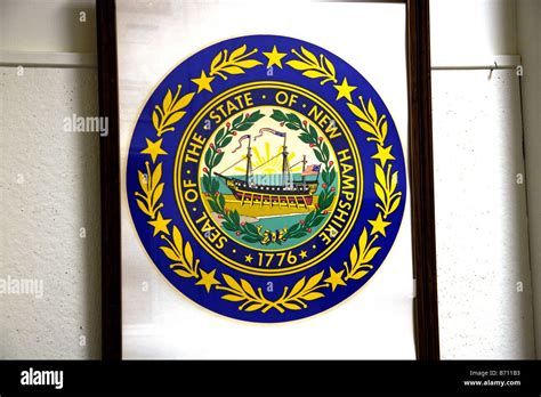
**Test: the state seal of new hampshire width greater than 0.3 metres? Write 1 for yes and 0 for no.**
1

